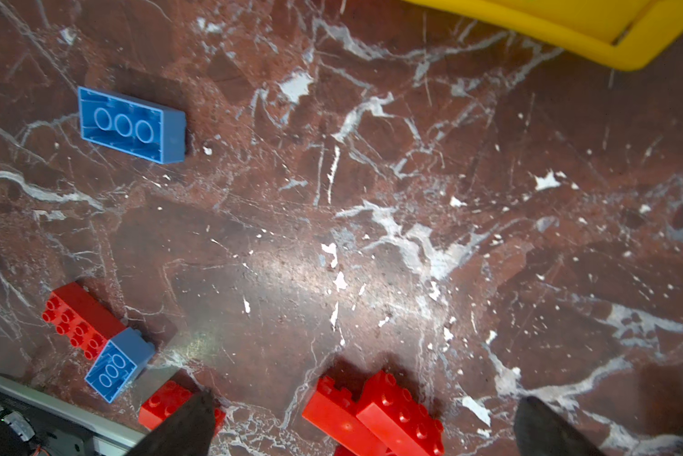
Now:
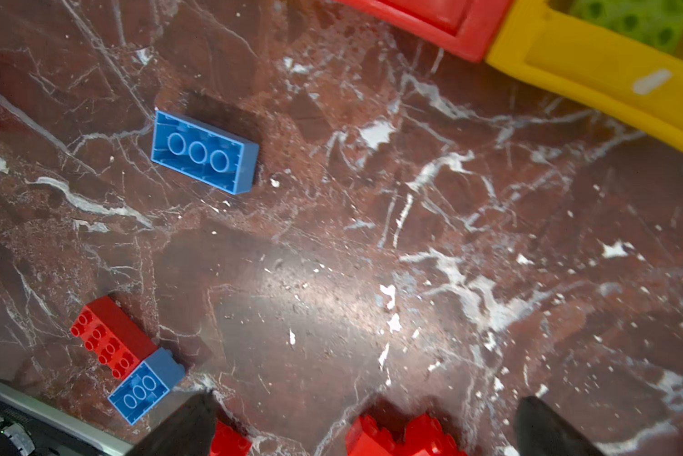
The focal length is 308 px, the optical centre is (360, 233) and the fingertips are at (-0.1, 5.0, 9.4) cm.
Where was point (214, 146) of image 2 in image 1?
[138, 117]
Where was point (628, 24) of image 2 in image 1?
out of view
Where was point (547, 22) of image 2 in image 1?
out of view
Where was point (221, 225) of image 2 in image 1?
[165, 200]
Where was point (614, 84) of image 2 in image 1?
out of view
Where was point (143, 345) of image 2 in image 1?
[111, 326]
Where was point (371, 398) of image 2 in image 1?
[328, 360]
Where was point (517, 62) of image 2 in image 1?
out of view
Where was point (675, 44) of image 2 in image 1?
out of view
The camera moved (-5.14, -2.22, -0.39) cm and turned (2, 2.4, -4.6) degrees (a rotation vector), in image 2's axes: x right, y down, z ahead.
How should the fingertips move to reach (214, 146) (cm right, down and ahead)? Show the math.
Match in image 1: (138, 117)
Lens distortion: small
With the camera's turn undone = (138, 117) rotated by (-2, -2.4, 4.6) degrees = (131, 108)
Shift in x = 131 - 214 = -83 px
Pixels from centre = 131 - 360 = -229 px
Depth = (focal length * move right - pixels from centre * move ahead) / shift = (308 * (-5.14) - (-229) * (-0.39)) / (-83) = (-1583.12 - 89.31) / (-83) = -1672.43 / (-83) = 20.1 cm
Right of the camera ≈ -9.5 cm
Down from the camera ≈ -5.3 cm
Offset = (right, down, depth) - fingertips = (-9.5, -5.3, 20.1) - (-0.1, 5.0, 9.4) = (-9.4, -10.3, 10.7) cm
Between the fingers? no
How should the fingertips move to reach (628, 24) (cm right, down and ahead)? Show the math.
Match in image 1: out of view, so can't triangulate
Depth by eye ≈ 13.9 cm
Right of the camera ≈ 12.2 cm
Down from the camera ≈ -8.8 cm
Offset = (right, down, depth) - fingertips = (12.2, -8.8, 13.9) - (-0.1, 5.0, 9.4) = (12.3, -13.8, 4.5) cm
Between the fingers? no
